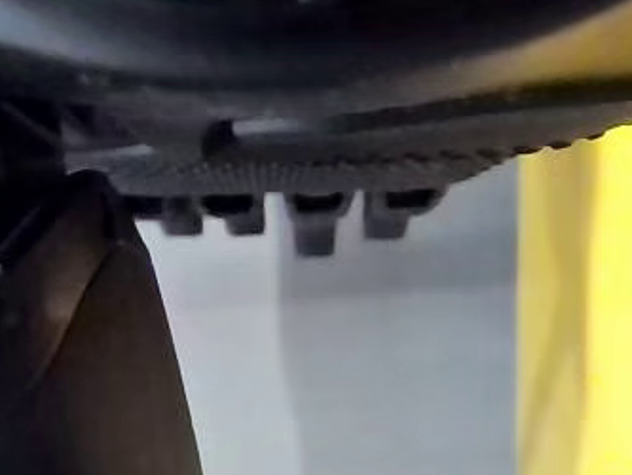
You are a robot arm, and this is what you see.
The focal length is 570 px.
Question: What's the range from the camera to the spot at pixel column 316, row 130 in cm? Round it.
Answer: The spot at pixel column 316, row 130 is at a depth of 7 centimeters.

Question: The spot at pixel column 57, row 259 to the spot at pixel column 316, row 130, how far in cm? Round it.
Answer: As the crow flies, the spot at pixel column 57, row 259 to the spot at pixel column 316, row 130 is 3 centimeters.

Question: Work out how far the spot at pixel column 196, row 468 is from the camera's viewpoint. Use cm. Round it.
Answer: The spot at pixel column 196, row 468 sits 9 centimeters from the camera.

Question: How far from the camera would you say the spot at pixel column 57, row 259 is in cm? Round it.
Answer: The camera sees the spot at pixel column 57, row 259 at a depth of 6 centimeters.

Question: Please report the distance between the lens and the spot at pixel column 99, row 255. Use cm. Round it.
Answer: The spot at pixel column 99, row 255 has a depth from the camera of 7 centimeters.

Question: Find the distance between the spot at pixel column 154, row 399 and the camera. Use cm. Round it.
Answer: The distance from the camera to the spot at pixel column 154, row 399 comes out to 7 centimeters.

Question: Need depth of the spot at pixel column 401, row 221 from the camera. Use cm. Round it.
Answer: From the look of it, the spot at pixel column 401, row 221 is 11 centimeters from the camera.

Question: How far from the camera would you say the spot at pixel column 23, row 114 is in cm? Round it.
Answer: The spot at pixel column 23, row 114 appears at a camera distance of 6 centimeters.

